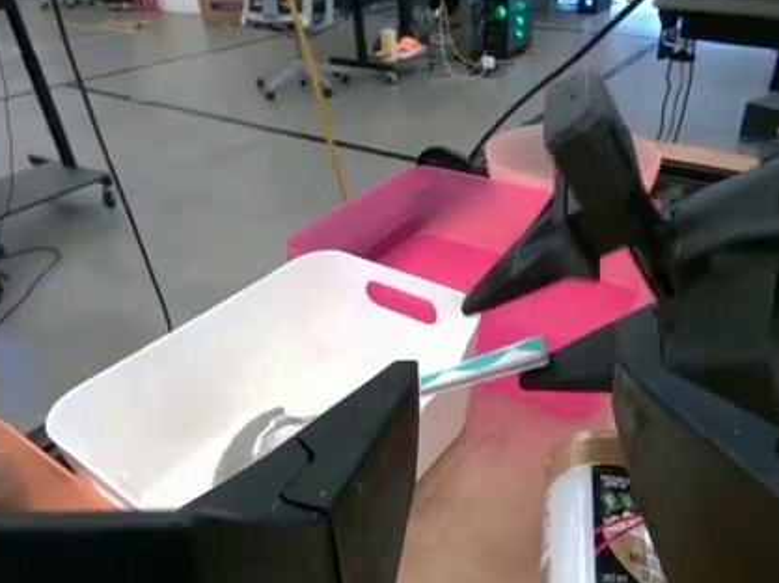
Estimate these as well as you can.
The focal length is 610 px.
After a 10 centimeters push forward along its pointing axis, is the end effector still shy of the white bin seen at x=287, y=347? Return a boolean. True
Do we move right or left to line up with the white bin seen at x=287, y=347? Left
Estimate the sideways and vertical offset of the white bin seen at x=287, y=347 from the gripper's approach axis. 11.9 centimeters left, 12.2 centimeters down
